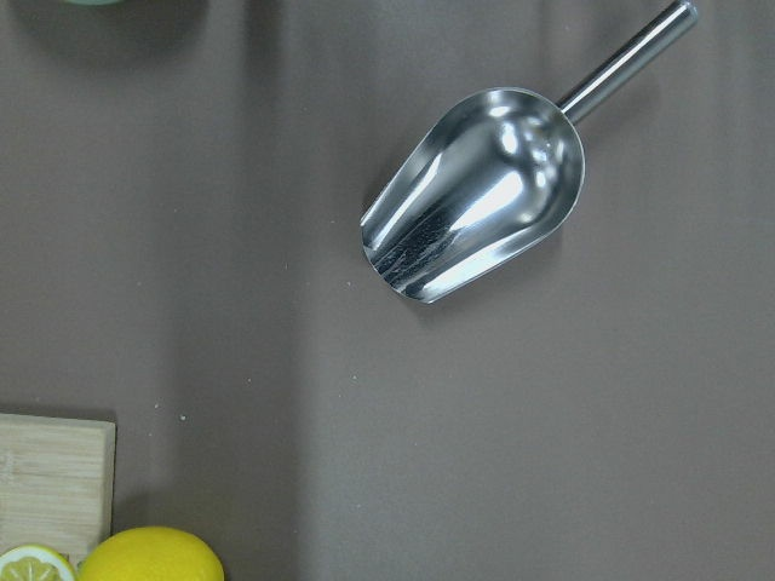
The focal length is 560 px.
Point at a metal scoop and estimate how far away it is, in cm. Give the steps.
Position in the image: (474, 210)
Edges: (486, 90), (581, 185)
Apparent span = √((581 − 486)² + (185 − 90)²) = 134 px
Physical span ≈ 8.2 cm
Distance = focal length × physical span ÷ apparent span = 560 × 8.2 ÷ 134 = 34.3 cm
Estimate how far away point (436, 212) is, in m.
0.35
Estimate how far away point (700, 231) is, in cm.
37.8
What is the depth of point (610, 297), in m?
0.38
